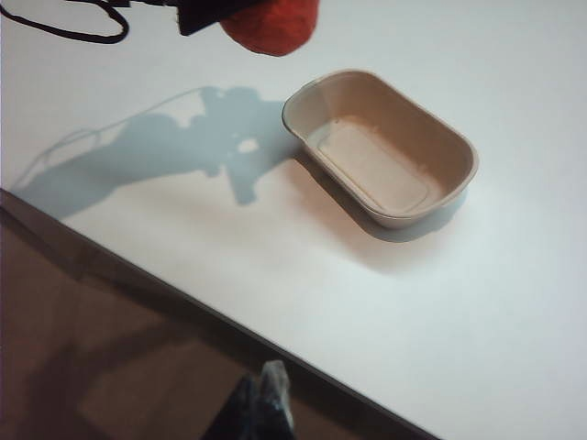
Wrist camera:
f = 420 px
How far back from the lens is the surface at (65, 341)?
Depth: 47.1 in.
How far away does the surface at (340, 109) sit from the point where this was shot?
17.8 in or so.
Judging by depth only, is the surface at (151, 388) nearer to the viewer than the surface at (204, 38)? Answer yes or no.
No
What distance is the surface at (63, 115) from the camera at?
Around 20.3 in.
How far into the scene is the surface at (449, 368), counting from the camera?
12.4 in.
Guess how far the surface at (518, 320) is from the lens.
I'd estimate 12.9 in.
